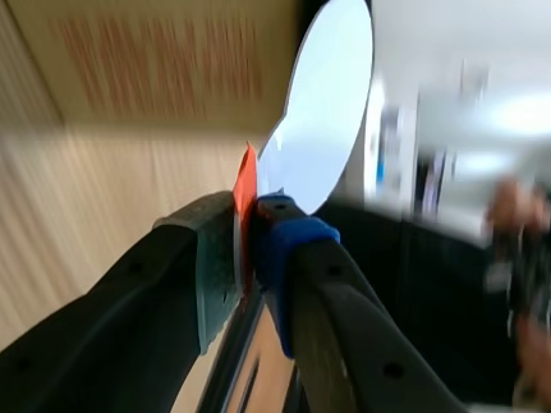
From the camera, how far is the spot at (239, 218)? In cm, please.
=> 11.7 cm
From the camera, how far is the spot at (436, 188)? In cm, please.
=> 304.5 cm
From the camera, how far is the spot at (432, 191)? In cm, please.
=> 305.3 cm
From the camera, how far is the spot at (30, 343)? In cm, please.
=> 7.0 cm
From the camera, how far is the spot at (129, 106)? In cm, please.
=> 18.0 cm
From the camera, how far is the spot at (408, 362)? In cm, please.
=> 6.8 cm
